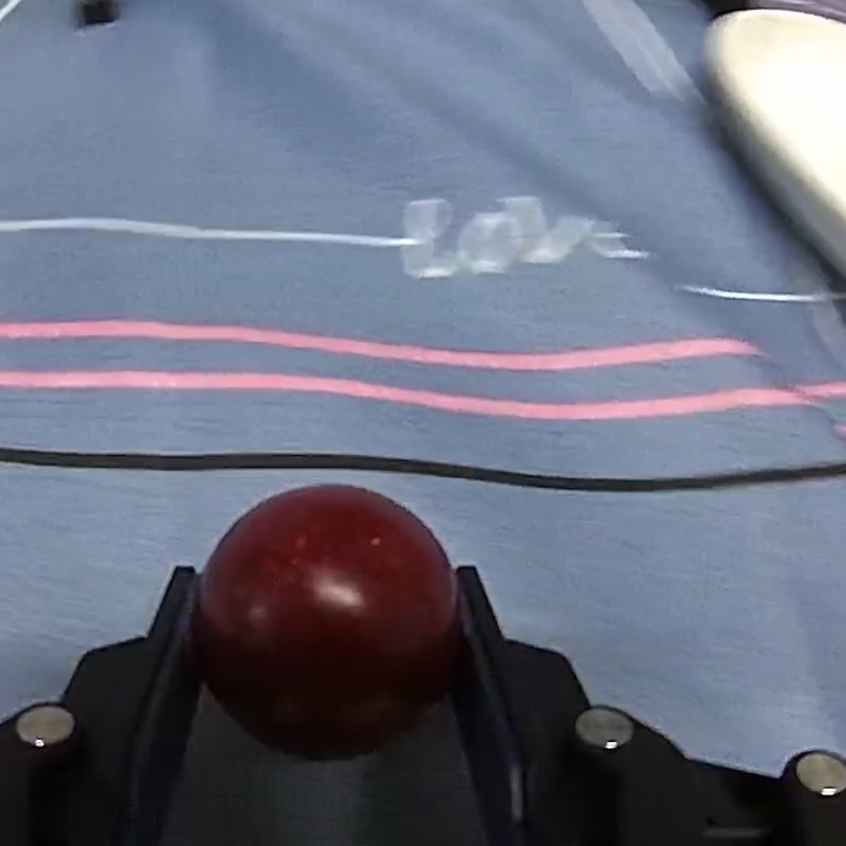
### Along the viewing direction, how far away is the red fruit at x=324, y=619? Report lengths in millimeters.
92

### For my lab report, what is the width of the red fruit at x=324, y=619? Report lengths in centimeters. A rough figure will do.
4

